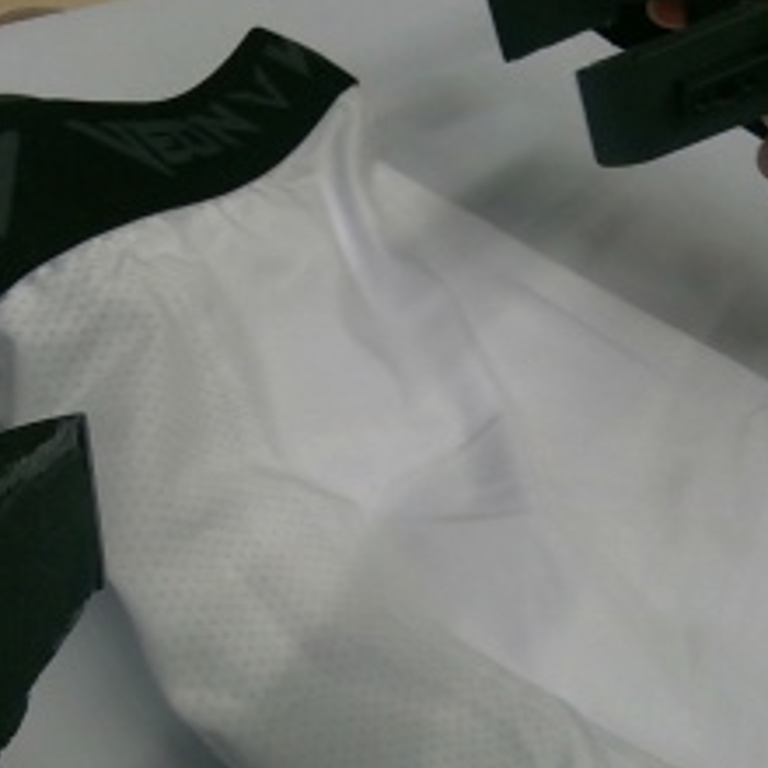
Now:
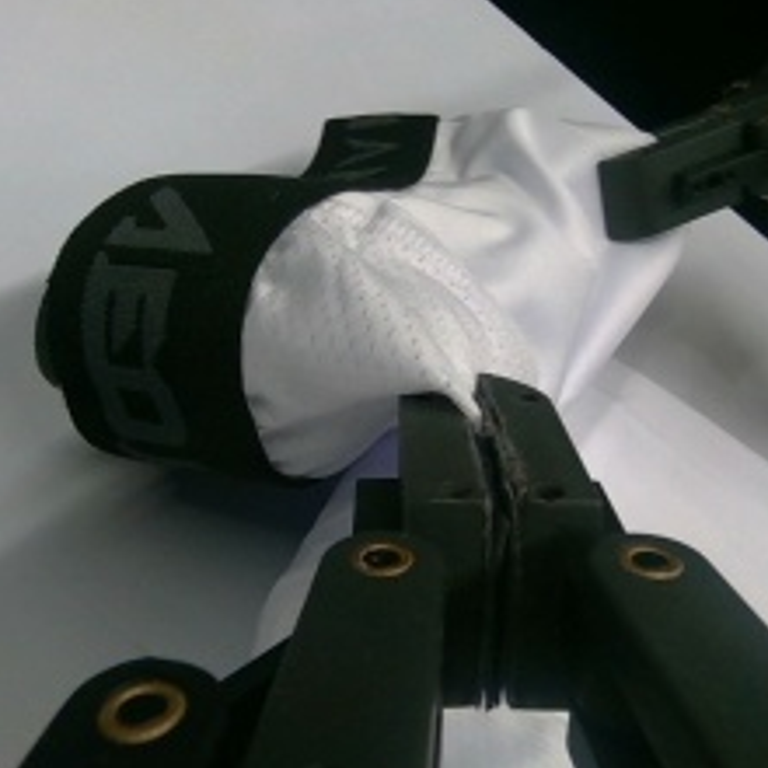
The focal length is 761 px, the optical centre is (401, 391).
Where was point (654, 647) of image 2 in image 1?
on the gripper
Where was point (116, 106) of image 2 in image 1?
hidden
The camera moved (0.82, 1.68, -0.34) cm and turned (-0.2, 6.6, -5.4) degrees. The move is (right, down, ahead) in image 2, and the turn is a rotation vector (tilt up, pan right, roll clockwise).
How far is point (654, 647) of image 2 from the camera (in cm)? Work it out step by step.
Same point in image 1: it moves with the camera, so can't triangulate
Depth by eye ≈ 6.1 cm
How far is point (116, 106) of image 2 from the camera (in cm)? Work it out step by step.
Same point in image 1: hidden, so can't triangulate
Depth by eye ≈ 23.1 cm
